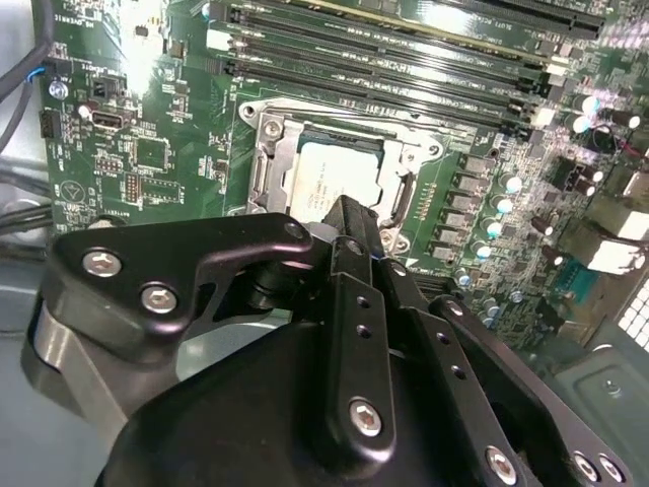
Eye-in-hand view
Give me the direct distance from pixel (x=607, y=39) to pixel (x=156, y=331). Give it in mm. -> 231
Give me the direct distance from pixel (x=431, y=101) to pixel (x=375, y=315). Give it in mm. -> 142
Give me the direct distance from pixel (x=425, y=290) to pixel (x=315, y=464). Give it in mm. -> 196
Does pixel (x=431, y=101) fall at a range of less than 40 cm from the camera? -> yes
